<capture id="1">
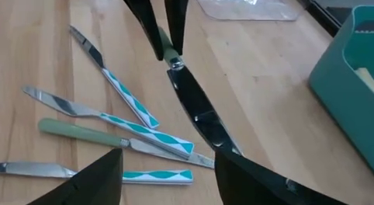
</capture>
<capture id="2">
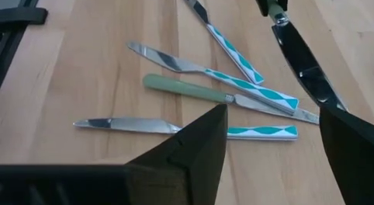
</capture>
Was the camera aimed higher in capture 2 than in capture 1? no
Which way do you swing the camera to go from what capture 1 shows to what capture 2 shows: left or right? left
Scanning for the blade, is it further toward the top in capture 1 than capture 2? no
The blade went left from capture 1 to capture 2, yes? no
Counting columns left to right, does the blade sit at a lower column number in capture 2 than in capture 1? no
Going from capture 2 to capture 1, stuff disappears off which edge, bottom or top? bottom
